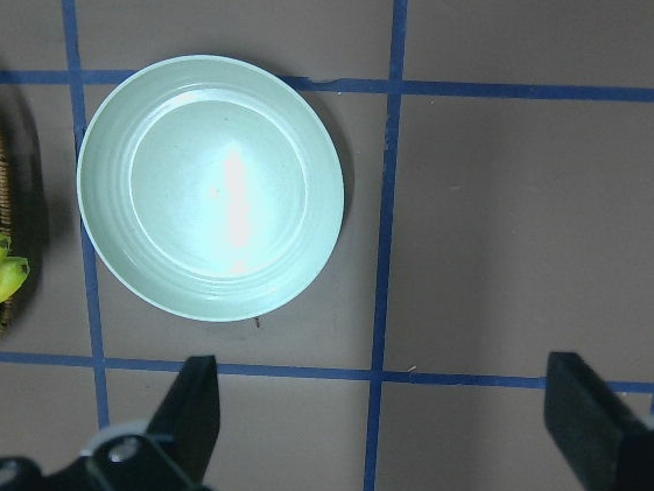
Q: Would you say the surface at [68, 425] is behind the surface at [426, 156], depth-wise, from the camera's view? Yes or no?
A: yes
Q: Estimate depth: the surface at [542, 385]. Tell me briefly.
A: Approximately 45.9 cm.
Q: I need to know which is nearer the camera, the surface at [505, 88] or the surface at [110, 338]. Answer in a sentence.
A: The closer one is the surface at [505, 88].
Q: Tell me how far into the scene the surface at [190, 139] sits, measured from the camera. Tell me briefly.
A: Roughly 41.2 cm.
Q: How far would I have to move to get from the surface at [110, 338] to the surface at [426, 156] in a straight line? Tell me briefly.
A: Around 30.3 cm, point to point.
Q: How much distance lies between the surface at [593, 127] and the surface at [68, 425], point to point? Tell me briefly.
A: Looks like 50.6 cm.
